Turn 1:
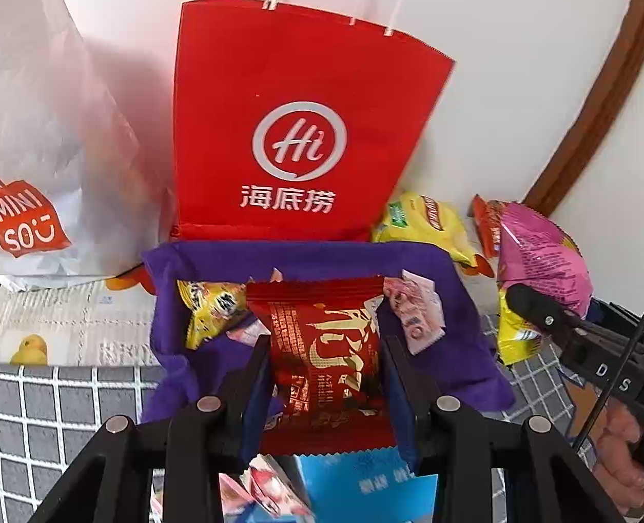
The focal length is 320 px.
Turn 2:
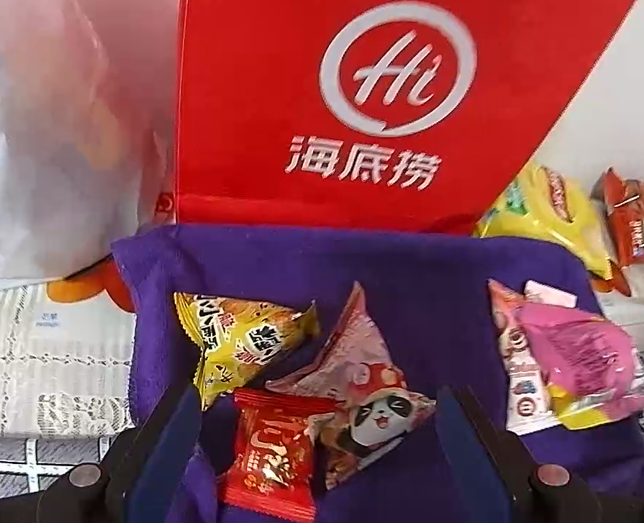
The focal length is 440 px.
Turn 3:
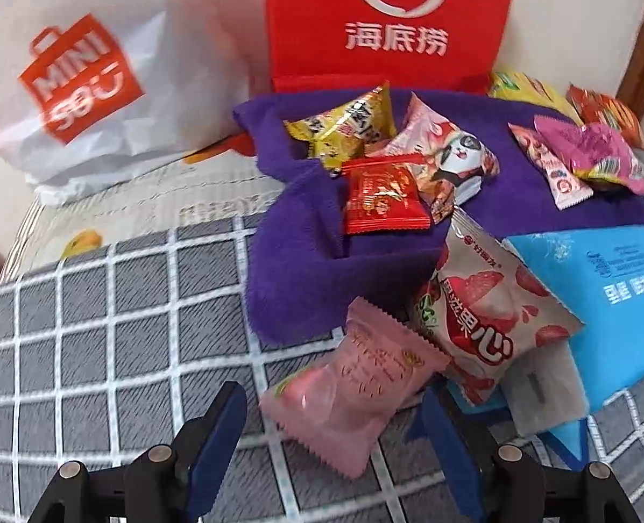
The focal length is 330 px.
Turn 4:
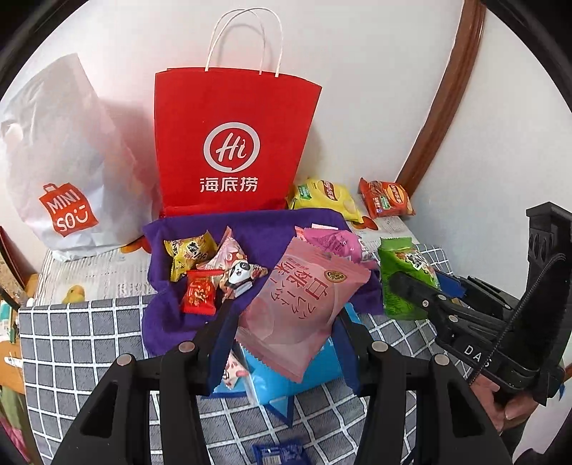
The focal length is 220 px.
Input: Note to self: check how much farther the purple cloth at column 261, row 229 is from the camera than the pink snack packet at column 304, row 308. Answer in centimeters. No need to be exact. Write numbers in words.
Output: Thirty centimetres.
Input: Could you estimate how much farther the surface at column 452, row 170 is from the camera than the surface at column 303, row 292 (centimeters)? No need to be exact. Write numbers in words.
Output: Thirty-eight centimetres.
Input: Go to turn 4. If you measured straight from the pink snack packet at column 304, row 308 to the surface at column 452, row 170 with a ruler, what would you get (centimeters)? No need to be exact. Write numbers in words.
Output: Sixty-eight centimetres.
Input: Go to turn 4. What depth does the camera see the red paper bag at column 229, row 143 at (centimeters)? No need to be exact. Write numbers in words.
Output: Twenty-nine centimetres.
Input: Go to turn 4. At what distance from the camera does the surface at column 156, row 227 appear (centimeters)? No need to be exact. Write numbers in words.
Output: Thirty-one centimetres.
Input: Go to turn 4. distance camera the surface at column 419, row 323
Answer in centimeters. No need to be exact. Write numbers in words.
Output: Thirty-three centimetres.
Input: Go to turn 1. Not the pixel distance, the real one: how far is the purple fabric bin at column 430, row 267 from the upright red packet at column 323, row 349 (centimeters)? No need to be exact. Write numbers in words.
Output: Thirty-three centimetres.
